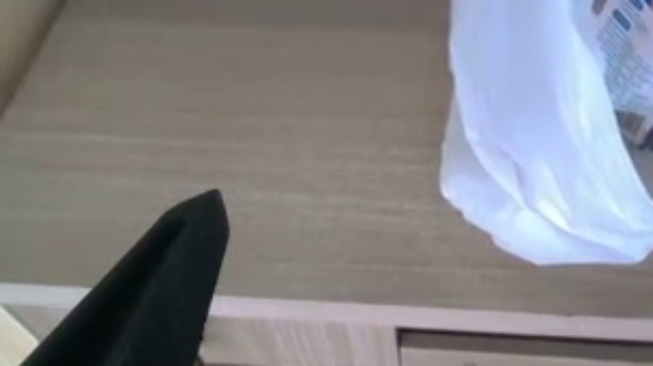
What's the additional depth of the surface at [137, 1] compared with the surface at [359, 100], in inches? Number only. 4.0
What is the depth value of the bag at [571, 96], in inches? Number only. 14.1
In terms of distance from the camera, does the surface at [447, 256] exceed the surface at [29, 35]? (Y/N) N
